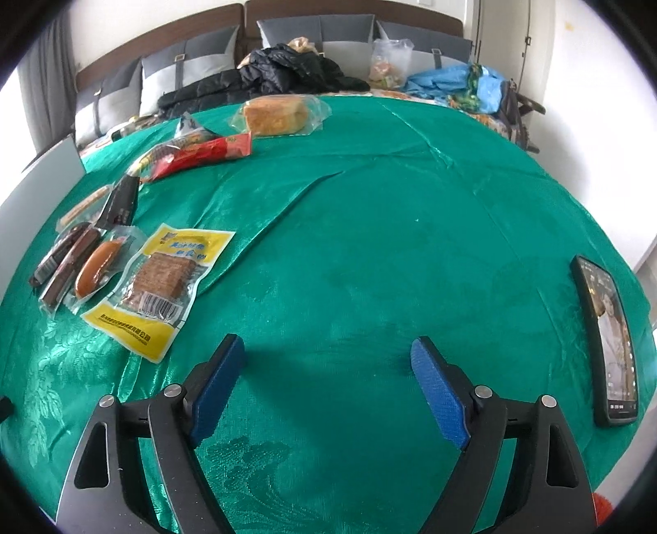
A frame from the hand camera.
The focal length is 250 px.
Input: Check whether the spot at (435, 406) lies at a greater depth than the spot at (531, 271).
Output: nope
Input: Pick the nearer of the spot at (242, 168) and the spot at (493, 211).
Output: The spot at (493, 211) is closer to the camera.
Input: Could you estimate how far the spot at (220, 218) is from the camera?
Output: The spot at (220, 218) sits about 0.184 m away.
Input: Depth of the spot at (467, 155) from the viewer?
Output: Looks like 0.271 m.
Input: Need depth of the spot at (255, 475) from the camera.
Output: It's 0.079 m away.
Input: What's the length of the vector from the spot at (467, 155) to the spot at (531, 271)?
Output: Best guess: 0.199 m.
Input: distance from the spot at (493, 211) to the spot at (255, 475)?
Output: About 0.261 m, straight-line.
